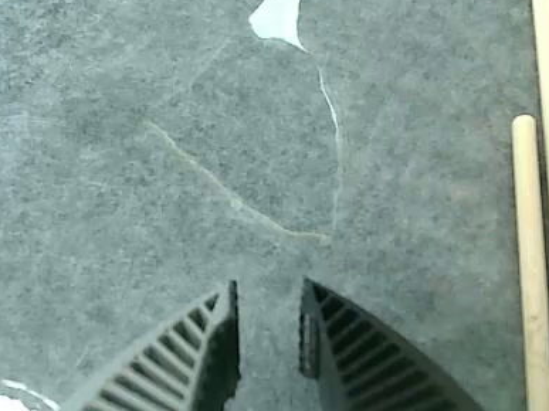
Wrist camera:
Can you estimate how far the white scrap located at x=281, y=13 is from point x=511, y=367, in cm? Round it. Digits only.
11

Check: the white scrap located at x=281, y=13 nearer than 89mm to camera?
nope

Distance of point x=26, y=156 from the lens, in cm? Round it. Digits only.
17

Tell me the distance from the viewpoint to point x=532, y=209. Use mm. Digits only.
155

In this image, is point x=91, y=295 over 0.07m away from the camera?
yep

